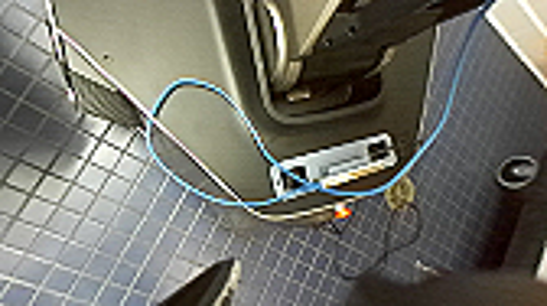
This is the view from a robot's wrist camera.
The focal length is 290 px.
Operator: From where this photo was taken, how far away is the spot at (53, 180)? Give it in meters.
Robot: Close to 0.593 m.
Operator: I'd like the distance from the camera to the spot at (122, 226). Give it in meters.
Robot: I'd say 0.642 m.
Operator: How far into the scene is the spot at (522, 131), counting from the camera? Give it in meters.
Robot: 1.200 m, roughly.
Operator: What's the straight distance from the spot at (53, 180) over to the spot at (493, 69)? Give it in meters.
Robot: 1.462 m
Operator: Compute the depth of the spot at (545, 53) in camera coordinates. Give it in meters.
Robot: I'd say 1.130 m.
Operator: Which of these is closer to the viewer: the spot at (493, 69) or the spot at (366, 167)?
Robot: the spot at (366, 167)
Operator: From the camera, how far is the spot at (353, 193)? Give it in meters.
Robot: Around 0.406 m.
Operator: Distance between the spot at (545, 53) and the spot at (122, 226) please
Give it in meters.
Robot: Around 1.586 m.
